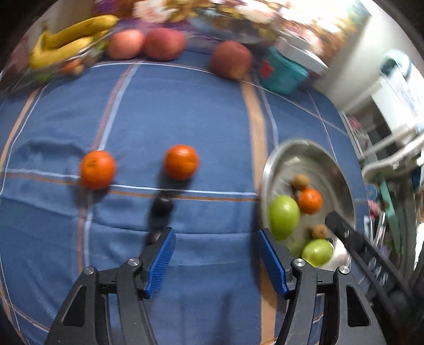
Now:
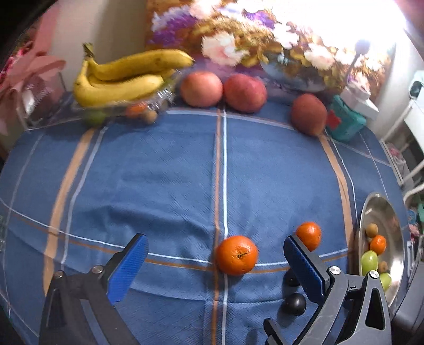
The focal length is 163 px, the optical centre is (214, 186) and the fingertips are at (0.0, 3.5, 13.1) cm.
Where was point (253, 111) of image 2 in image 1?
[169, 58]
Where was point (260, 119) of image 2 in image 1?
[175, 64]
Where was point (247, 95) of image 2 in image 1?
[160, 43]
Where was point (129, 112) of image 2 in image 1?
[63, 69]
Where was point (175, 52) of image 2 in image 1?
[103, 16]
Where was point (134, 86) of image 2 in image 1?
[68, 48]
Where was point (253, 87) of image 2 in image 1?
[168, 36]
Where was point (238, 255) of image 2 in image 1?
[89, 163]
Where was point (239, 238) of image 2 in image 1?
[98, 152]
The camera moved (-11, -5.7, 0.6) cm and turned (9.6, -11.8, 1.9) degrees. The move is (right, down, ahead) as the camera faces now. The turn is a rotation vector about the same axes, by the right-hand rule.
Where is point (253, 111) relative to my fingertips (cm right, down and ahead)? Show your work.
In image 1: (169, 58)
Lens distortion: too large to triangulate
Depth by eye ≈ 26.3 cm
Right of the camera ≈ 7.0 cm
Down from the camera ≈ -13.4 cm
From the fingertips = (right, down, depth) - fingertips = (7.0, -13.4, 26.3) - (0.0, 3.5, 13.1) = (7.0, -16.9, 13.2) cm
Between the fingers? no
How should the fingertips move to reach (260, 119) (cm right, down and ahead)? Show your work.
In image 1: (175, 64)
Lens distortion: too large to triangulate
Depth by eye ≈ 26.7 cm
Right of the camera ≈ 8.4 cm
Down from the camera ≈ -12.1 cm
From the fingertips = (right, down, depth) - fingertips = (8.4, -12.1, 26.7) - (0.0, 3.5, 13.1) = (8.4, -15.6, 13.6) cm
Between the fingers? no
